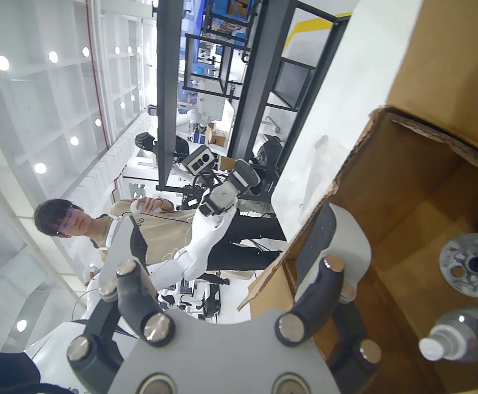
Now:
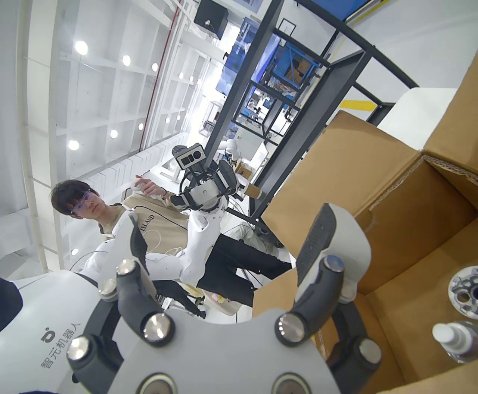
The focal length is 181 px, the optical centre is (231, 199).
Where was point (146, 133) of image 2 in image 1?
[106, 127]
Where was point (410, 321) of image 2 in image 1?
[404, 284]
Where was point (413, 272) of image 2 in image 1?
[401, 231]
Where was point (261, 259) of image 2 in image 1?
[261, 224]
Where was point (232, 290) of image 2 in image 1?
[241, 262]
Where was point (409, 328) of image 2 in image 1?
[404, 292]
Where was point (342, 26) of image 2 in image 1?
out of view
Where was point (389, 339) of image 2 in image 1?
[385, 303]
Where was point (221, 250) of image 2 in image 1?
hidden
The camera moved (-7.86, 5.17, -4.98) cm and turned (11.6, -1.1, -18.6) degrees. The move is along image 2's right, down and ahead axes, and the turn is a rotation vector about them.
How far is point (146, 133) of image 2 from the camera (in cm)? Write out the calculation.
Same point in image 1: (106, 127)
Lens distortion: small
Corrected for the turn = (106, 127) rotated by (-11.6, 1.1, 18.6) degrees = (141, 135)
Parallax in x = 141 − 146 = -5 px, too small to triangulate
Estimated depth ≈ 492.5 cm
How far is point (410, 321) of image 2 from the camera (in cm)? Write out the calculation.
Same point in image 1: (404, 284)
Lens distortion: too large to triangulate
Estimated depth ≈ 24.4 cm
